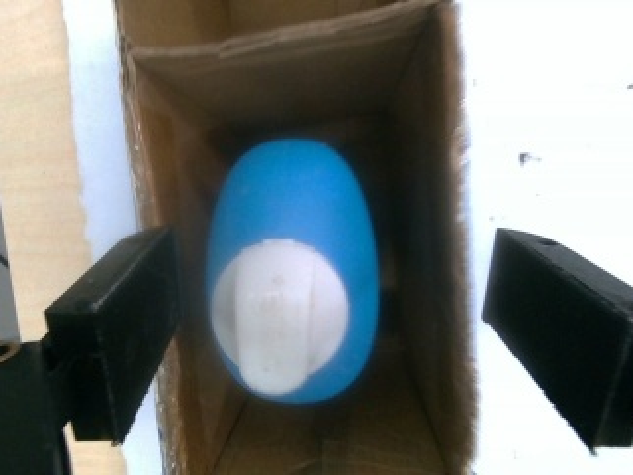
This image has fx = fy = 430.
Q: Distance of the spot at pixel (408, 434) from camera < 10 centimeters?
A: No
Q: Please report the distance between the lens and the blue bottle seen at (291, 208). Report lengths in cm. Tell me briefly.
A: Maybe 11.3 centimeters.
Q: Distance, the spot at pixel (34, 375) to the blue bottle seen at (291, 208) (cm)? Tell me briefly.
A: About 7.0 centimeters apart.
Q: What's nearer the camera in this picture, the spot at pixel (34, 375) or the spot at pixel (93, 155)? Tell me briefly.
A: The spot at pixel (34, 375), it seems.
